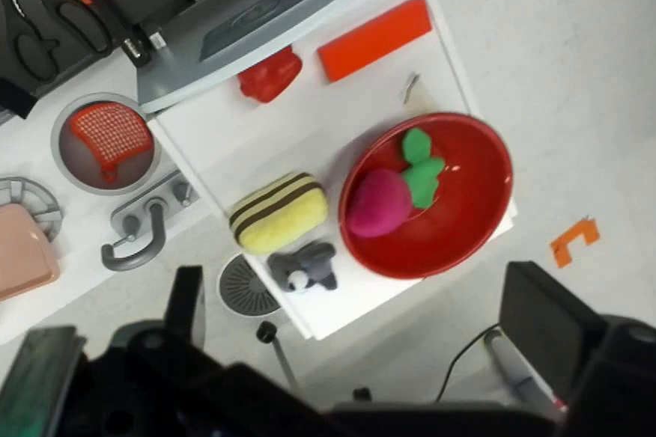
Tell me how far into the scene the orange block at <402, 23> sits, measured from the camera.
43.7 centimeters
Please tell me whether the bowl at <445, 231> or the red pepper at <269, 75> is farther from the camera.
The bowl
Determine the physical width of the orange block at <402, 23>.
3.0 centimeters
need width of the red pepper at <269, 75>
2.8 centimeters
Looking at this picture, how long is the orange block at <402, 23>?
9.1 centimeters
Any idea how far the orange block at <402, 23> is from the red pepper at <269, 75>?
11.8 centimeters
